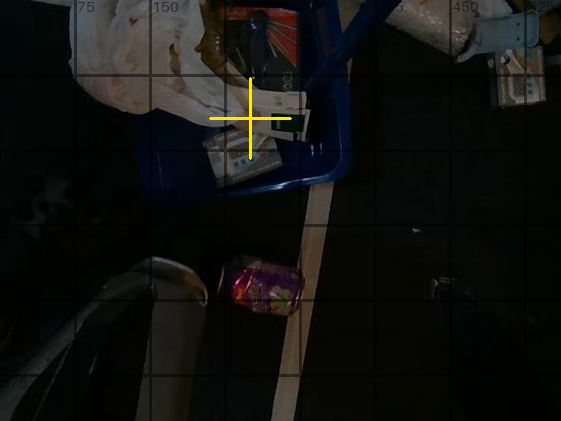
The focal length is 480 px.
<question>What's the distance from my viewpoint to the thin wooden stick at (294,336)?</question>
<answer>About 25.3 inches</answer>
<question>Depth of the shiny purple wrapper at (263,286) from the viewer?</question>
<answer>About 23.0 inches</answer>
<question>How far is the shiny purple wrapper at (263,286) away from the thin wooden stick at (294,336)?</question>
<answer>About 4.1 inches</answer>
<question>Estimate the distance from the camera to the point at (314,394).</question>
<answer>About 25.5 inches</answer>
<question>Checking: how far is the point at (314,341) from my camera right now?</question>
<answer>About 25.3 inches</answer>
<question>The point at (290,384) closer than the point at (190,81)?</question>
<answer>No</answer>
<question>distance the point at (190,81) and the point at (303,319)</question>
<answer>About 13.5 inches</answer>
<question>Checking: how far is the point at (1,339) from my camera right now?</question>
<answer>About 23.7 inches</answer>
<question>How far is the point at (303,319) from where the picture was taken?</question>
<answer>About 25.2 inches</answer>
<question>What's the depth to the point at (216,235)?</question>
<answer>About 24.9 inches</answer>
